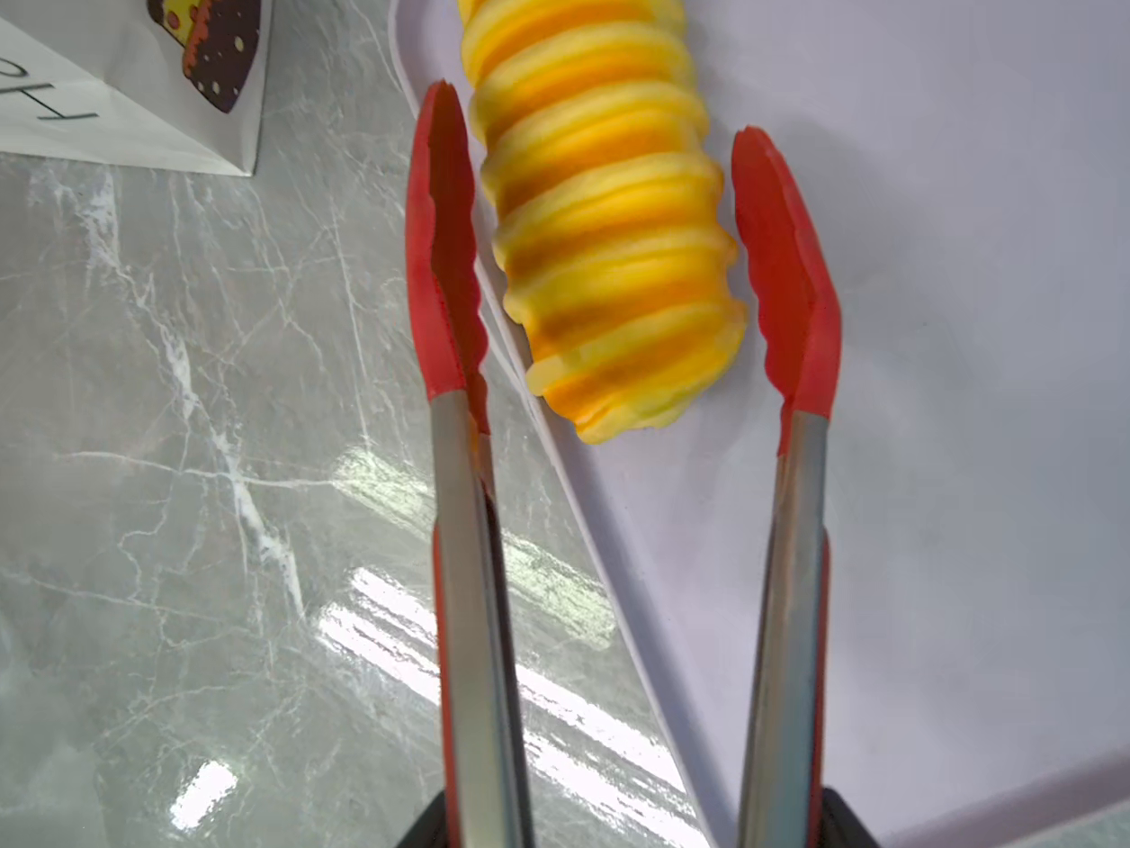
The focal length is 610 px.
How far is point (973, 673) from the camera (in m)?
0.184
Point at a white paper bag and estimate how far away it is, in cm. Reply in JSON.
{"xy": [90, 54], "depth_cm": 15.8}
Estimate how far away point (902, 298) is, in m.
0.185
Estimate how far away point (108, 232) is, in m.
0.218
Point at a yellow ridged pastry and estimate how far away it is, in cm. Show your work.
Pixel: (587, 111)
Edge pixels: (493, 202), (712, 162)
Span in pixels = sqrt((712 - 493)^2 + (202 - 162)^2) = 223 px
Real span: about 5.9 cm
Distance from the camera = focal length * real span / span in pixels = 610 * 5.9 / 223 = 16.1 cm
